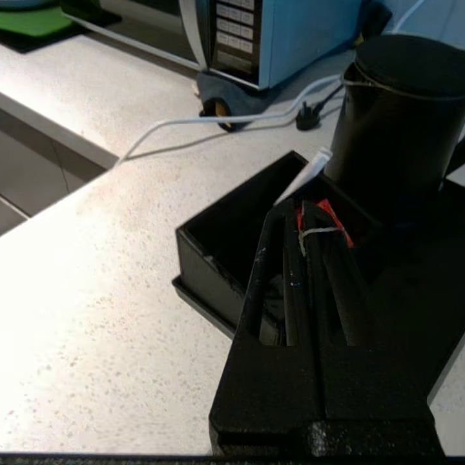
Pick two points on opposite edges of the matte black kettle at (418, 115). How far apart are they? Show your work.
Physical span ≈ 18.0 cm
Edge pixels: (396, 222), (434, 40)
Span in pixels = sqrt((434 - 396)^2 + (222 - 40)^2) = 186 px
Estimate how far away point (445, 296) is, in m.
0.423
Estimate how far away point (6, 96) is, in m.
0.664
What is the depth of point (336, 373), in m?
0.076
